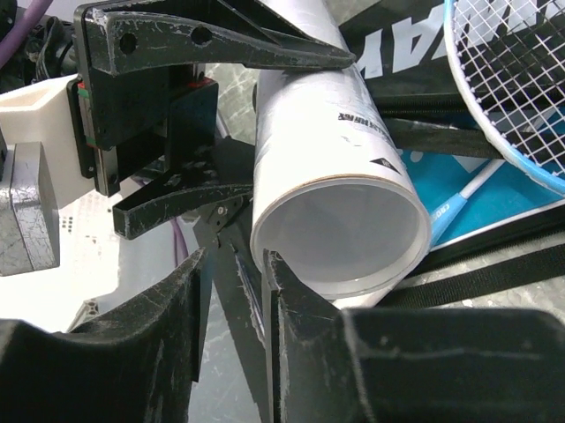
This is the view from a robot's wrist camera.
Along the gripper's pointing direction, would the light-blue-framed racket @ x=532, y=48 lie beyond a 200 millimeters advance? no
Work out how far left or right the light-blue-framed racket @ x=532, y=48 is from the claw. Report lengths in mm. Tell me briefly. 181 millimeters right.
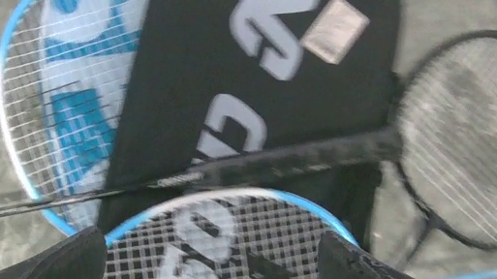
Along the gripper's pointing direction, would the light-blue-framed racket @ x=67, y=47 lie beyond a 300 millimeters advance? no
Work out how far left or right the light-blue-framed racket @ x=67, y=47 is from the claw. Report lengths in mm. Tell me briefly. 127 millimeters left.
